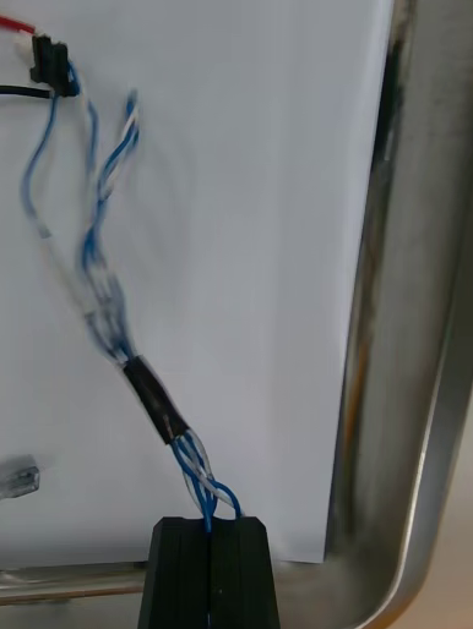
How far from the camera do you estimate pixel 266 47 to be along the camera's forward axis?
11.8cm

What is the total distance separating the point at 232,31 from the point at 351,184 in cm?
5.1

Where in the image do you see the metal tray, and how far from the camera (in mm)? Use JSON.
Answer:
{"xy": [425, 334], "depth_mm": 130}

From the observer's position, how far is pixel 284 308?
0.479 feet

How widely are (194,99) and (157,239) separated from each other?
0.037 metres

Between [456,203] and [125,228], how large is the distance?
83mm

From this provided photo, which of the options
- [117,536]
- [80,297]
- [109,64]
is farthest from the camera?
[117,536]

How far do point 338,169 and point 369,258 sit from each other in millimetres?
28

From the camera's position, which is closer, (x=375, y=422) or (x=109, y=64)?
(x=109, y=64)

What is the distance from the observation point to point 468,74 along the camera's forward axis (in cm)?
10.7

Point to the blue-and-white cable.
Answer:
(155, 397)

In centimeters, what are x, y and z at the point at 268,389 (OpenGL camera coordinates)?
(1.0, -2.4, -15.5)

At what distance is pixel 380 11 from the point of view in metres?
0.120

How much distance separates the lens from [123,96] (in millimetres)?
117

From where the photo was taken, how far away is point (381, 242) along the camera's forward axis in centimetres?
13.9

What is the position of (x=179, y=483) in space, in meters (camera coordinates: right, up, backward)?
(-0.019, -0.057, -0.163)

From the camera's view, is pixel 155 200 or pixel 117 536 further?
pixel 117 536

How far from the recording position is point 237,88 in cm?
12.1

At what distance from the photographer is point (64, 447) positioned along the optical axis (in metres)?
0.150
